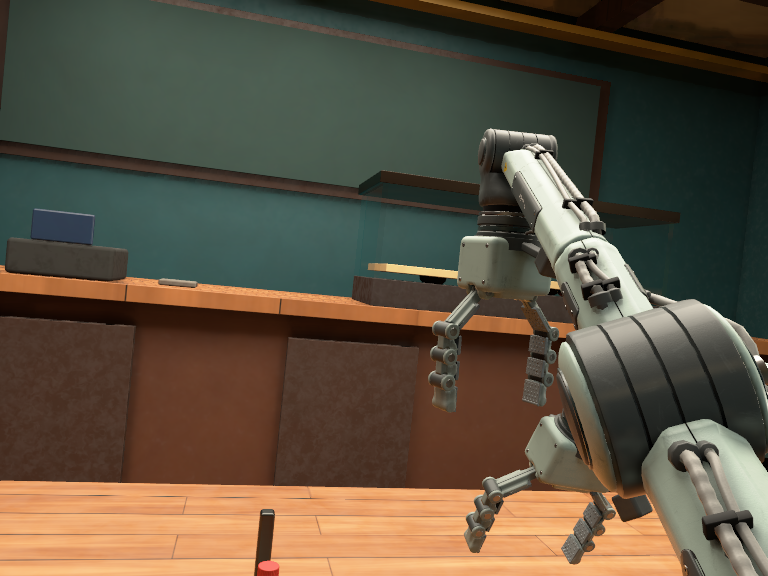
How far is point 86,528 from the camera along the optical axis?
3.517ft

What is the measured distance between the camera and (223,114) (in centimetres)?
436.1

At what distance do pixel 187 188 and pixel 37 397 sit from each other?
2.056 meters

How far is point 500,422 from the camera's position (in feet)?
11.039

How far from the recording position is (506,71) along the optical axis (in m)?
4.832

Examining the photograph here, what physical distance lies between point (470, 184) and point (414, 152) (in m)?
1.658

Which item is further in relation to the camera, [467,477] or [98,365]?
[467,477]

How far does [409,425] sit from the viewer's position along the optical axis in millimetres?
3173

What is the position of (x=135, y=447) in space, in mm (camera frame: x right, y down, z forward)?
(-1205, 773, 2939)

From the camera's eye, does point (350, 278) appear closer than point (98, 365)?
No

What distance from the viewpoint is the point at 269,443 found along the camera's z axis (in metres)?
3.083

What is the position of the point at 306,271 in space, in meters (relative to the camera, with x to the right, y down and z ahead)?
(-0.592, -0.126, 4.633)

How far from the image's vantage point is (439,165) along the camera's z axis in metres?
4.741

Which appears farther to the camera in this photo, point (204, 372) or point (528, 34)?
point (528, 34)

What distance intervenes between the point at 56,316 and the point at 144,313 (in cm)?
38.7

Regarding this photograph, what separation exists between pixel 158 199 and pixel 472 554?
3.877 m

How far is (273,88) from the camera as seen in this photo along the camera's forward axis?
14.541ft

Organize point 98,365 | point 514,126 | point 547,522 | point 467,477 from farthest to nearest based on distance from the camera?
point 514,126, point 467,477, point 98,365, point 547,522

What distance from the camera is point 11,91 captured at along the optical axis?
4.051m

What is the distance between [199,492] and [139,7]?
3.985 metres

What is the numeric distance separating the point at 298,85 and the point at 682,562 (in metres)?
4.589

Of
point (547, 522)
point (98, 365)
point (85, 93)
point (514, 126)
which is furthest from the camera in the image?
point (514, 126)

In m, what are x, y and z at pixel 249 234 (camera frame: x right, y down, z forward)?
(-1.004, -0.399, 4.526)
